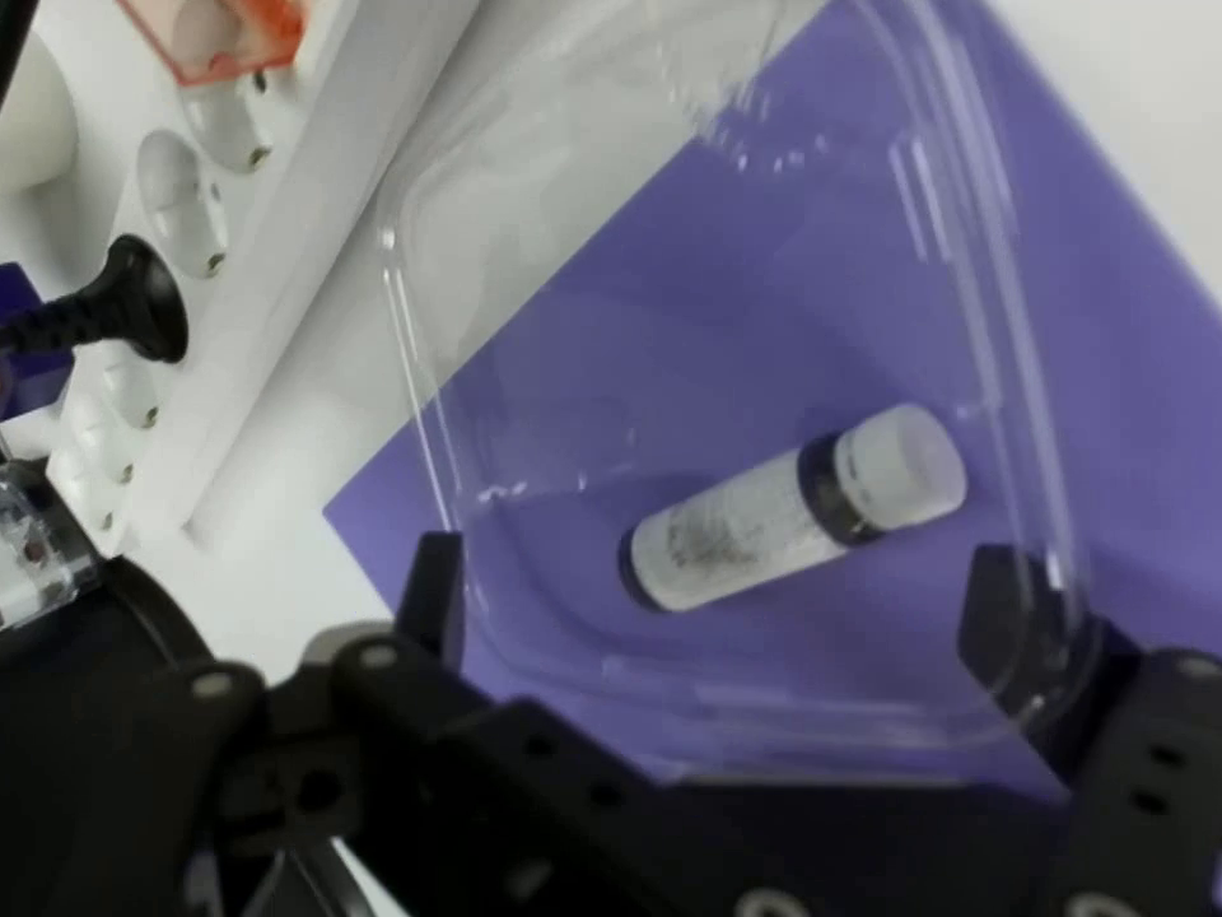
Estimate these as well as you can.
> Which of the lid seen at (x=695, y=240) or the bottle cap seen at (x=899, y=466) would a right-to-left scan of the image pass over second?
the lid
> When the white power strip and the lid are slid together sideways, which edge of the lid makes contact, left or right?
left
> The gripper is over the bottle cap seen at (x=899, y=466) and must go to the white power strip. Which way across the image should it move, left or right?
left
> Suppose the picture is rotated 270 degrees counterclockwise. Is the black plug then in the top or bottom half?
top
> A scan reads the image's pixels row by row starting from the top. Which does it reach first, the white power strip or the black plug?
the white power strip
